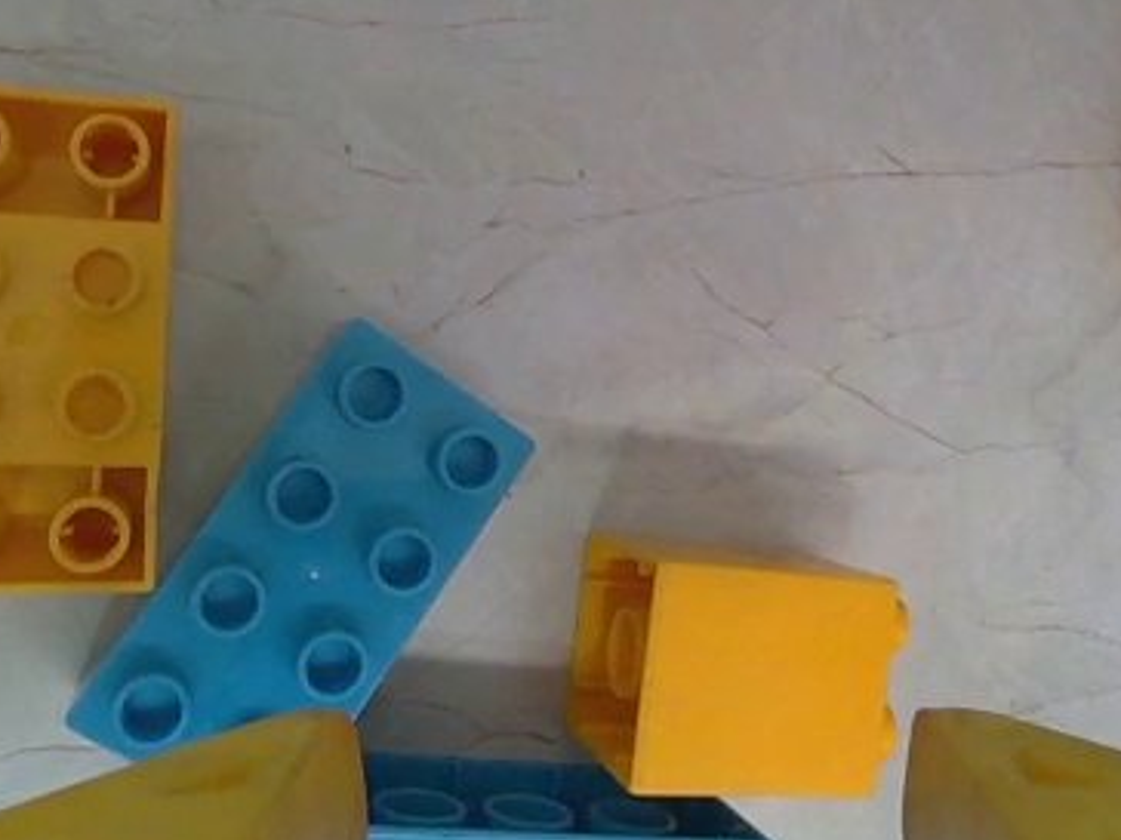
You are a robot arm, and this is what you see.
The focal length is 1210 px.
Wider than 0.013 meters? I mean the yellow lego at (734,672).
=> Yes
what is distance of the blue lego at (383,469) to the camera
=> Approx. 0.166 meters
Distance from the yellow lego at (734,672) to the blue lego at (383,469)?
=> Approx. 0.056 meters
